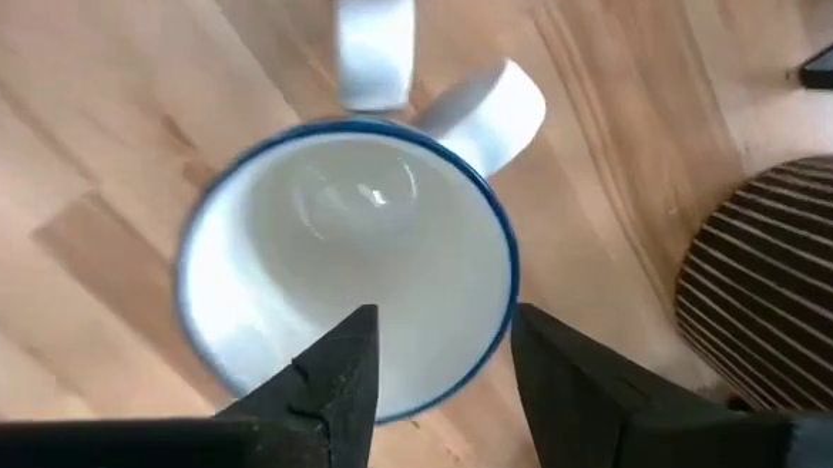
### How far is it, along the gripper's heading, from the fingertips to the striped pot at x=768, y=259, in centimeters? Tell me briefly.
Around 8.5 cm to go.

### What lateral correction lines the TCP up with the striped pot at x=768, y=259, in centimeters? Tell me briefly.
From here, 14.3 cm to the right.

